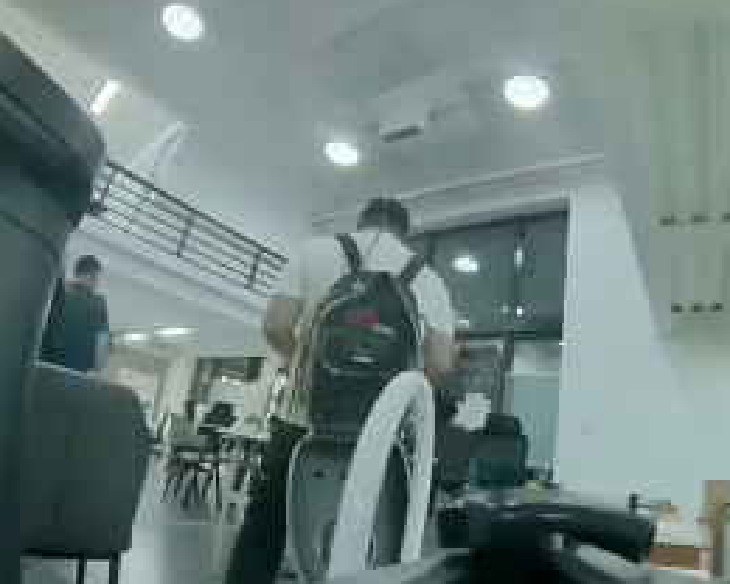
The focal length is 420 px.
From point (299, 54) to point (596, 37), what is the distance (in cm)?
427.9

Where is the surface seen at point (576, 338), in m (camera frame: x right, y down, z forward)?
(2.438, 0.508, 4.461)

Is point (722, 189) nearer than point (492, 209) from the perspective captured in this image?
Yes

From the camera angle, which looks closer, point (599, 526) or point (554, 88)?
point (599, 526)

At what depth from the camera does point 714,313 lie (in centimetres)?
349.4

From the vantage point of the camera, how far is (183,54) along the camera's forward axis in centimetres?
502.0

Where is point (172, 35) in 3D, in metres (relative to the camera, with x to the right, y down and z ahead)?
(-2.383, -2.976, 4.763)

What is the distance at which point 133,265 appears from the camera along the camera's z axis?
5.395 metres

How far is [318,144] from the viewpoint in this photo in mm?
6282

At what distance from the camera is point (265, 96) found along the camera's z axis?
18.315 feet

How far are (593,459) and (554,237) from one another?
315.7cm

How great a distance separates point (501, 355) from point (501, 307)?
696 mm

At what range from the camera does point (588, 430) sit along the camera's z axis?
4013mm

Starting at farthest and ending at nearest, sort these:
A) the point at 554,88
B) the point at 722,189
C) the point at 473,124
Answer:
the point at 473,124, the point at 554,88, the point at 722,189

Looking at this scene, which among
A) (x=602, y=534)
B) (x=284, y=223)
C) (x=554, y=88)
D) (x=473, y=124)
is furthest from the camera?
(x=284, y=223)

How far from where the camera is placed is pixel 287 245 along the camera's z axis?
7247mm

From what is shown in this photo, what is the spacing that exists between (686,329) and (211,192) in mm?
6430

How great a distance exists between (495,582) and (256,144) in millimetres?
6895

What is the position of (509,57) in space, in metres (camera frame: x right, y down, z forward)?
(1.427, -2.644, 4.252)

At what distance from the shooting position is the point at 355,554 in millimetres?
162

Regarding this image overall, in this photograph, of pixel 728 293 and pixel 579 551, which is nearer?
pixel 579 551

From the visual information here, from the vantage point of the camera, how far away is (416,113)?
5207 millimetres

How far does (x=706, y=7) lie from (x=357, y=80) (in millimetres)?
4500
